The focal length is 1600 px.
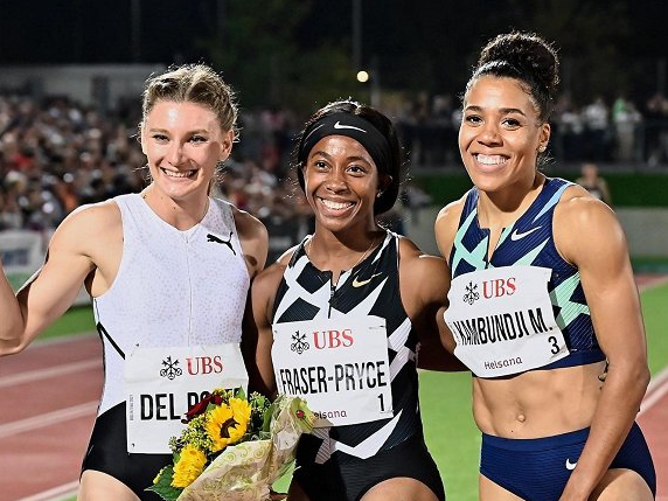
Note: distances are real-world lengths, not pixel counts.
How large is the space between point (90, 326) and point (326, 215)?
1380 centimetres

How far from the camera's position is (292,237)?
22.2 meters

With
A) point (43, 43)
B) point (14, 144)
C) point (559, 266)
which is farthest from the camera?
point (43, 43)

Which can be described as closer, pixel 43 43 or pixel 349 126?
pixel 349 126

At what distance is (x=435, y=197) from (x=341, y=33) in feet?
49.4

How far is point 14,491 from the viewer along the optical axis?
9.08 m

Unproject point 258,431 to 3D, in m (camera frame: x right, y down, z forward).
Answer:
(-0.20, 0.48, 4.24)

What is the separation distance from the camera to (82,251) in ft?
14.9

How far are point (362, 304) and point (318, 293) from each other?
14cm

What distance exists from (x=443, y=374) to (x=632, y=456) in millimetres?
10018

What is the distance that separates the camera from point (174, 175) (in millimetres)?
4574

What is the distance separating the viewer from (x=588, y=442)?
13.5ft

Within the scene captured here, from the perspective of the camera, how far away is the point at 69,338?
1684 cm

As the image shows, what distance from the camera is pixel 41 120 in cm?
2684

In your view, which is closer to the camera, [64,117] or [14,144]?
[14,144]

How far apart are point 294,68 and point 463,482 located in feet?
95.6

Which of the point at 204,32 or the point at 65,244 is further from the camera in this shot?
the point at 204,32

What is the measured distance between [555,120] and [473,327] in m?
29.6

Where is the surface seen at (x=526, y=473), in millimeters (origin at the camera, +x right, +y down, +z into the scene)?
(524, 609, 4361)

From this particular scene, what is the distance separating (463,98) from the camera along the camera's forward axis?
459 cm

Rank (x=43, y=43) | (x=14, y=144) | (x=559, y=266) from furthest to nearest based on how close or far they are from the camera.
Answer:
1. (x=43, y=43)
2. (x=14, y=144)
3. (x=559, y=266)

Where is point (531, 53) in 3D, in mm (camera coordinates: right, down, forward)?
(544, -542, 4402)

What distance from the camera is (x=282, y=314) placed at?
15.1ft
